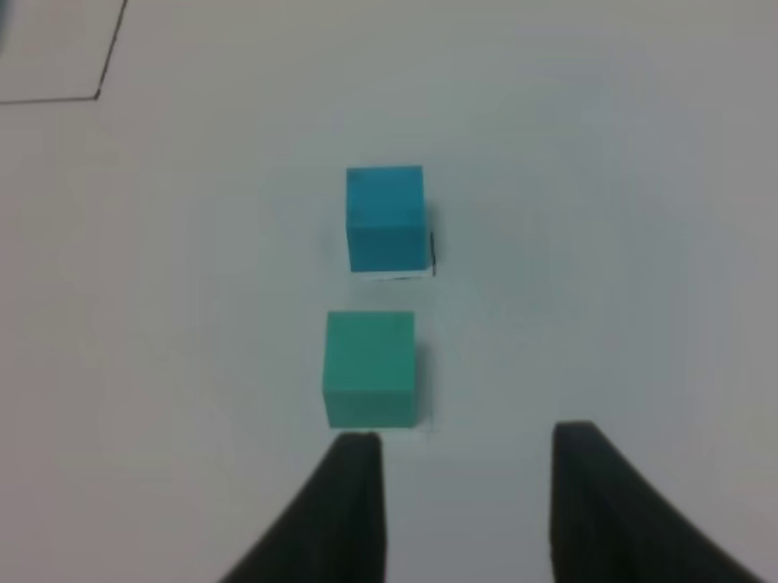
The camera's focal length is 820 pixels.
Q1. Report the distance the sky-blue cube at [386, 216] lies ahead of the fingertips along the gripper's heading.
[a] 0.57m [b] 0.29m
A1. [b] 0.29m

Q2. Given the gripper's current pointing direction, how far ahead of the fingertips is the teal-green cube at [370, 368]?
[a] 0.22m [b] 0.32m
A2. [a] 0.22m

Q3. Is the sky-blue cube at [386, 216] right of the gripper or left of it?
[a] right [b] left
A3. [b] left

